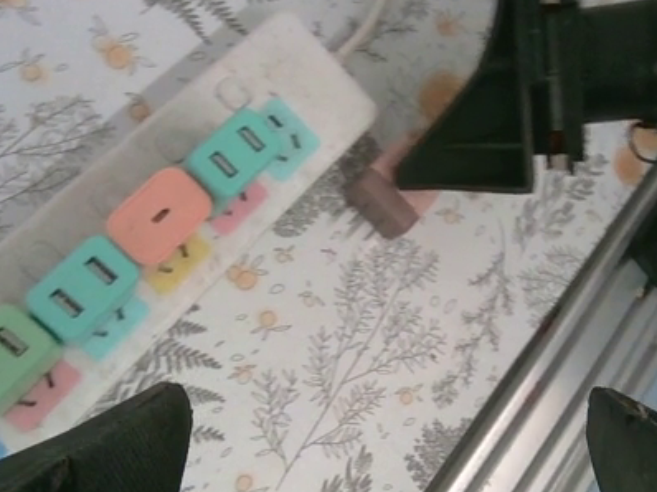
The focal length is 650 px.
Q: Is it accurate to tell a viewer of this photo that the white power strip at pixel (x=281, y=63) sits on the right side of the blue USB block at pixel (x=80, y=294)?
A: yes
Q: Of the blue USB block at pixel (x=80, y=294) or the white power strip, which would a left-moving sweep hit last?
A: the blue USB block
